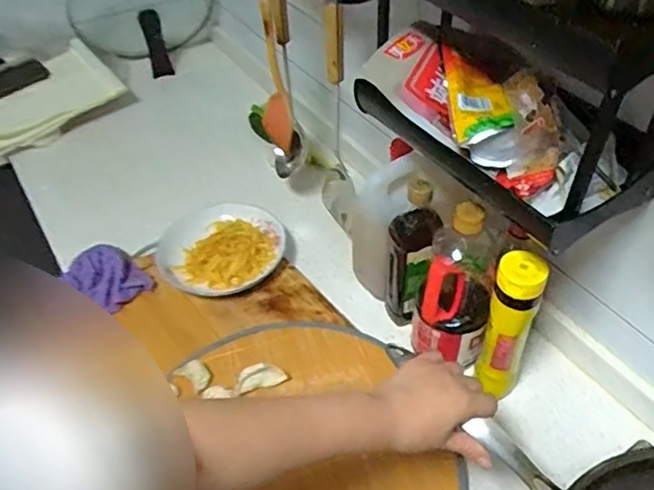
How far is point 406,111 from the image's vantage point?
0.568 m

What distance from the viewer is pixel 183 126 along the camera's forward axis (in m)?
1.366

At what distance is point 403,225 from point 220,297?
310 millimetres

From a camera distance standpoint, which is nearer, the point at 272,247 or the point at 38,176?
the point at 272,247

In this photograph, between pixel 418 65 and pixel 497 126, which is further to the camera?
pixel 418 65

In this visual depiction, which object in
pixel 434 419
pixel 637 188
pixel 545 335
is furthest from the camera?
pixel 545 335

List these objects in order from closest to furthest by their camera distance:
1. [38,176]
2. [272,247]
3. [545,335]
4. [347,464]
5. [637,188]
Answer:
[637,188] → [347,464] → [545,335] → [272,247] → [38,176]

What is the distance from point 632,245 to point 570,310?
13.6 cm

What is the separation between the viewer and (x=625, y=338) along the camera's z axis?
0.709 meters

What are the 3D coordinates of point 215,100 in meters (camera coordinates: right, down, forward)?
(-0.245, -0.321, 1.291)

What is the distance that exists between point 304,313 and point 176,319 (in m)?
0.189

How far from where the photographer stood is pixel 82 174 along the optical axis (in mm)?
1355

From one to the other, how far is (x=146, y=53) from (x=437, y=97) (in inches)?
45.45

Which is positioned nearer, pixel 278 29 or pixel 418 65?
pixel 418 65

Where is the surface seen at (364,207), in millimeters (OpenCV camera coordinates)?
(54, -54, 819)

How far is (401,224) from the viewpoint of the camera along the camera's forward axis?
29.11 inches

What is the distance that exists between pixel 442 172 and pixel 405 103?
0.733 ft

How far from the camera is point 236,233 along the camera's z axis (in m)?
0.913

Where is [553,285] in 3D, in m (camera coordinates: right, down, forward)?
(0.298, 0.053, 0.731)

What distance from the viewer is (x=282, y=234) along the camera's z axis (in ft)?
3.029

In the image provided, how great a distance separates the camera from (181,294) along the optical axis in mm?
868

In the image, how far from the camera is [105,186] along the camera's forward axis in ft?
4.624

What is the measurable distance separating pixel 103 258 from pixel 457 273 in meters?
0.551
